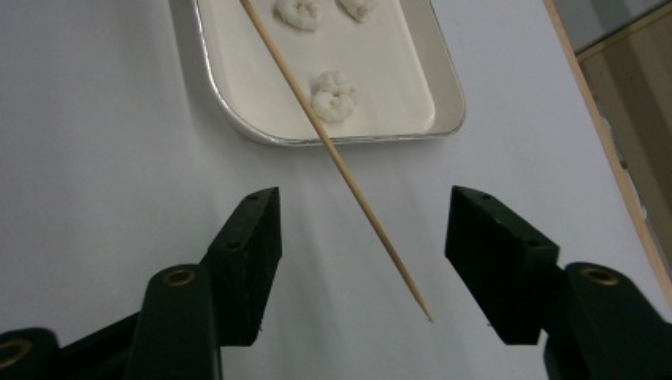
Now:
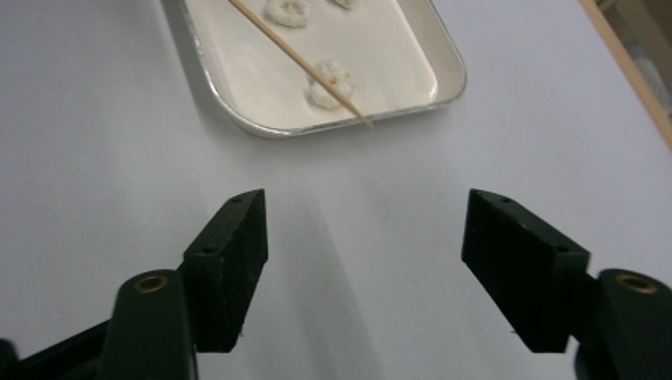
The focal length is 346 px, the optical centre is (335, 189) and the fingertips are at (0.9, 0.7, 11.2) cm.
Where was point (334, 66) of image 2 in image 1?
[341, 79]
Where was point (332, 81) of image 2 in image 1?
[335, 94]
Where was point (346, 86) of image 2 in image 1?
[349, 101]
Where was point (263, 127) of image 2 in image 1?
[261, 132]
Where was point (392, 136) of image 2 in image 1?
[388, 160]
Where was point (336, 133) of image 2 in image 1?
[334, 150]
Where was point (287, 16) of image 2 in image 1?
[298, 17]
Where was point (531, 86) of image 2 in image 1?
[519, 127]
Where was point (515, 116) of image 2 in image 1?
[503, 155]
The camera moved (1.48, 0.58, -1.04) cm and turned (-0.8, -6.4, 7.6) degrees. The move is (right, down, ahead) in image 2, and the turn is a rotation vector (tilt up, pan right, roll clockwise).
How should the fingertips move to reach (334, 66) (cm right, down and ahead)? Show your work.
In image 1: (341, 79)
Lens distortion: small
Corrected for the turn = (341, 79) rotated by (0.8, 6.4, -7.6) degrees = (365, 71)
Parallax in x = 365 - 334 = 31 px
Pixels from centre = 365 - 335 = 30 px
Depth = (focal length * move right - pixels from centre * move ahead) / parallax = (346 * 1.48 - 30 * (-1.04)) / 31 = (512.08 - (-31.2)) / 31 = 543.28 / 31 = 17.5 cm
Right of the camera = (x - centre x) * depth / focal length = (334 - 335) * 17.5 / 346 = -0.1 cm
Down from the camera = (y - centre y) * depth / focal length = (66 - 189) * 17.5 / 346 = -6.2 cm
From the fingertips = (right, down, depth) - fingertips = (-0.1, -6.2, 17.5) - (0.9, 0.7, 11.2) = (-1.0, -6.9, 6.3) cm
Between the fingers? no
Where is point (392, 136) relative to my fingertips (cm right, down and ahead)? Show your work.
In image 1: (388, 160)
Lens distortion: small
Corrected for the turn = (388, 160) rotated by (0.8, 6.4, -7.6) degrees = (424, 145)
Parallax in x = 424 - 392 = 32 px
Pixels from centre = 424 - 335 = 89 px
Depth = (focal length * move right - pixels from centre * move ahead) / parallax = (346 * 1.48 - 89 * (-1.04)) / 32 = (512.08 - (-92.56)) / 32 = 604.64 / 32 = 18.9 cm
Right of the camera = (x - centre x) * depth / focal length = (392 - 335) * 18.9 / 346 = 3.1 cm
Down from the camera = (y - centre y) * depth / focal length = (136 - 189) * 18.9 / 346 = -2.9 cm
From the fingertips = (right, down, depth) - fingertips = (3.1, -2.9, 18.9) - (0.9, 0.7, 11.2) = (2.2, -3.6, 7.7) cm
Between the fingers? no
